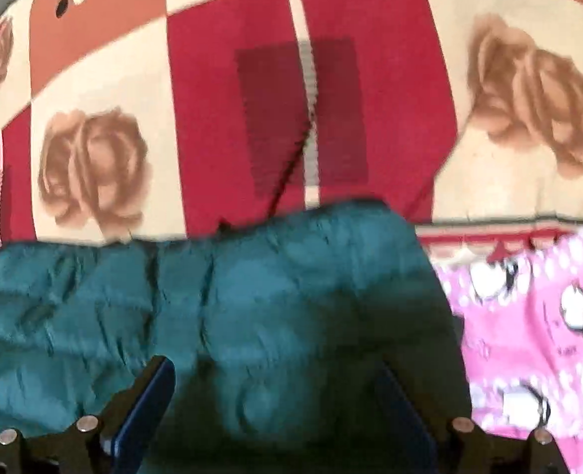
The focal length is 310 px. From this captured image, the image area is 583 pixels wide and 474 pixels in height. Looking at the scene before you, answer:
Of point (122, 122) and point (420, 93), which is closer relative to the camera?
point (420, 93)

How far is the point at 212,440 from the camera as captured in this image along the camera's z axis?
0.10 metres

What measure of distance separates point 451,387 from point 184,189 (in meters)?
0.26

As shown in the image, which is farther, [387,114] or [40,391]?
[387,114]

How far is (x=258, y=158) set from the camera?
10.15 inches

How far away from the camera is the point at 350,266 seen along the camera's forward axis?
0.512 feet

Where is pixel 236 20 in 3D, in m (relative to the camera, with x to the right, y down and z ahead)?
(-0.046, -0.205, 0.232)

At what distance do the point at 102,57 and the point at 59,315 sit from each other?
11.34 inches

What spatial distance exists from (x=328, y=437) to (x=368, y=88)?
249mm

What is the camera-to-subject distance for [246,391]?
0.12 m

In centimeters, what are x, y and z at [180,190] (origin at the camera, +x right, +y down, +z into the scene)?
(-10.2, -4.5, 27.3)

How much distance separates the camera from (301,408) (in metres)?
0.11

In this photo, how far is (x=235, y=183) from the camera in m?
0.26

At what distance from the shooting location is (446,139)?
0.23 metres

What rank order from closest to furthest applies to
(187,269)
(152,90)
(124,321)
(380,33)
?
(124,321) < (187,269) < (380,33) < (152,90)

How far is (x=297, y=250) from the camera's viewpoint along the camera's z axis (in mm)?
161

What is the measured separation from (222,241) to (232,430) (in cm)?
10.7

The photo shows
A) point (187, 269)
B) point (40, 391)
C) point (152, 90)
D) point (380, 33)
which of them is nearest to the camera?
point (40, 391)

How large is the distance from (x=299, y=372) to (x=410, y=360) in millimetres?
49

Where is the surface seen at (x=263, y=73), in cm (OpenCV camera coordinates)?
(-2.2, -14.5, 24.3)

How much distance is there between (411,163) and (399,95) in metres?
0.06

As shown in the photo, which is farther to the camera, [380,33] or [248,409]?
[380,33]

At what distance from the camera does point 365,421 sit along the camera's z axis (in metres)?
0.10
